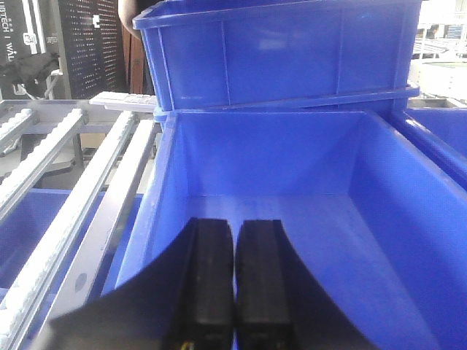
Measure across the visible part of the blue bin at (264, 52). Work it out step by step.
Actual size ≈ 42.9 cm
Edge pixels: (148, 56), (412, 48)
Size in pixels = √((412 - 148)² + (56 - 48)²) = 264 px
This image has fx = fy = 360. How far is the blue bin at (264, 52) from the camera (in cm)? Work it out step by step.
Depth = focal length × actual size / size in pixels = 360 × 42.9 / 264 = 58.5 cm
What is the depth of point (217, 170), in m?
0.647
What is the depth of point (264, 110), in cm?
62.4
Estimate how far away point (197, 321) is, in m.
0.075
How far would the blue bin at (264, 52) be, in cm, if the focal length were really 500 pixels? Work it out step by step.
Depth = focal length × actual size / size in pixels = 500 × 42.9 / 264 = 81.2 cm
